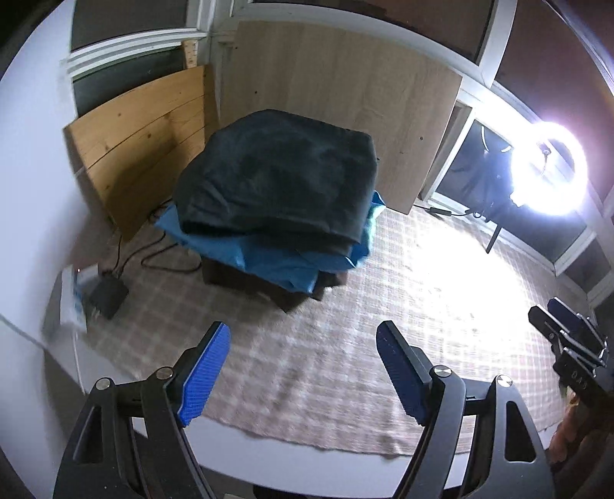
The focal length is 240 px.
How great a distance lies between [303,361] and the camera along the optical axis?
12.69 inches

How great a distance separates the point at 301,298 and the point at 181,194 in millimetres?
243

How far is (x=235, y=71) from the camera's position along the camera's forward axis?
0.459 meters

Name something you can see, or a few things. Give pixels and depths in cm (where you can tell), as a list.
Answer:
- dark folded garment (279, 172): 30.2 cm
- checked cloth (345, 346): 34.7 cm
- lit ring light (548, 169)

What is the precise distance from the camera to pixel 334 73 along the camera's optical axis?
428mm

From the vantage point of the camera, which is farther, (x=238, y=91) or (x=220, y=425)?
(x=238, y=91)

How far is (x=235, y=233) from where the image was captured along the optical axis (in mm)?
278

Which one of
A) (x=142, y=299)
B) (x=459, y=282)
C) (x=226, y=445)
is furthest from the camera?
(x=459, y=282)

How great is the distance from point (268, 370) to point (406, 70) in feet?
2.198

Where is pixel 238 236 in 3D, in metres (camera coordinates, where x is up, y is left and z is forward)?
(0.030, 0.081, 0.279)

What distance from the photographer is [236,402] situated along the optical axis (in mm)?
270

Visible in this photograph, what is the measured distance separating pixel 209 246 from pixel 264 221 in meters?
0.075

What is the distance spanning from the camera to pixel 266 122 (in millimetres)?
363

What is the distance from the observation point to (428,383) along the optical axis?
0.216ft

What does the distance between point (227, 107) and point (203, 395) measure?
681mm

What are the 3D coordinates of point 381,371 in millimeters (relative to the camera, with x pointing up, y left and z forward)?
(-172, -119, 327)

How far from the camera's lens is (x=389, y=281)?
0.437 meters

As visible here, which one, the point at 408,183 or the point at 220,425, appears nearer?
the point at 220,425
